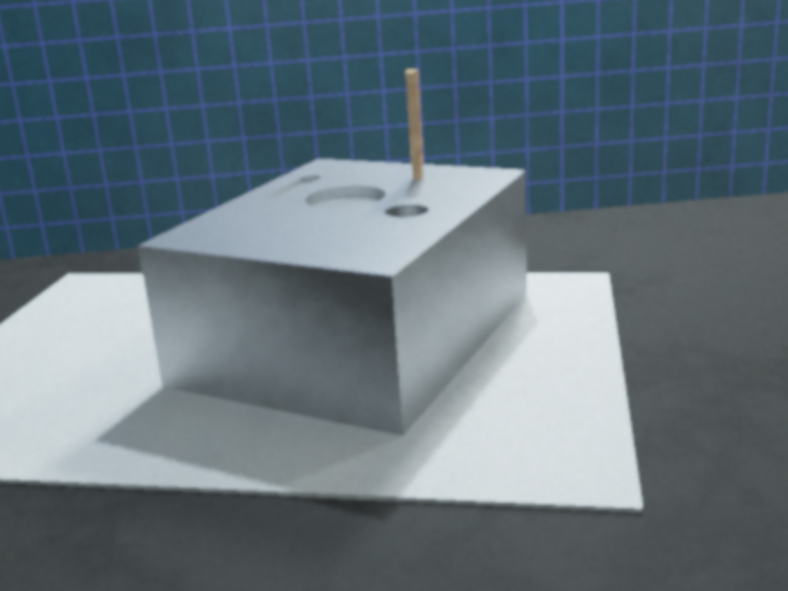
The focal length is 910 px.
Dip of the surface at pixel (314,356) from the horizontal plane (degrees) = 90
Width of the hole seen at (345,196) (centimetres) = 4
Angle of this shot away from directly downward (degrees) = 68
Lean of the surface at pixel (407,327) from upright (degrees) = 0
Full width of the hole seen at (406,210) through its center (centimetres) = 2
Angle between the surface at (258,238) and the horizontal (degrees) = 0
